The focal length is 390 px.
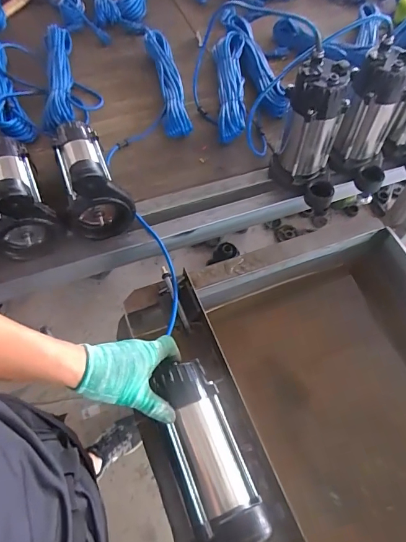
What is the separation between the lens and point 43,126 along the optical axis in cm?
84.3

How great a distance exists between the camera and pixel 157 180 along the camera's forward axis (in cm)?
83.1

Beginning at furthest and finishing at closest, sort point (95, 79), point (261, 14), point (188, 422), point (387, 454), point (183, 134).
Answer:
point (261, 14)
point (95, 79)
point (183, 134)
point (387, 454)
point (188, 422)

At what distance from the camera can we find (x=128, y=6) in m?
1.095

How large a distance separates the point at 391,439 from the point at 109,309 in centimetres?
117.0

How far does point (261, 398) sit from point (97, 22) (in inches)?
40.45

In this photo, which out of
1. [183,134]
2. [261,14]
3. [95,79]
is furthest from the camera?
[261,14]

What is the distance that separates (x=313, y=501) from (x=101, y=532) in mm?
464

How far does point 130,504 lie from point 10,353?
1.033 meters

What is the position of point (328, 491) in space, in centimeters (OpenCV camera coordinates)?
(23.6, 41.4, 72.0)

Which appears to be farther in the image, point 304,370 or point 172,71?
point 172,71

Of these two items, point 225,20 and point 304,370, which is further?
point 225,20

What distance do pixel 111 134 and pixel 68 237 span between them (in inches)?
11.57

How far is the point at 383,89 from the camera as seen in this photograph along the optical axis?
2.269 feet

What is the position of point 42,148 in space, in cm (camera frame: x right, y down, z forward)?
(-33.6, -25.7, 84.6)

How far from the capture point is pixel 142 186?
32.57 inches

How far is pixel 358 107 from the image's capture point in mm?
740

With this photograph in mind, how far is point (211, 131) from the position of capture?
904mm

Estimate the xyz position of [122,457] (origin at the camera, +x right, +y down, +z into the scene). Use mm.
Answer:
(-258, 604, 1265)

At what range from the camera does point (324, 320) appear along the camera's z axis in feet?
2.633

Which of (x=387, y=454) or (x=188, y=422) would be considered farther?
(x=387, y=454)

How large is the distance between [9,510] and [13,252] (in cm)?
50.1

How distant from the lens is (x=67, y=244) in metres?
0.748
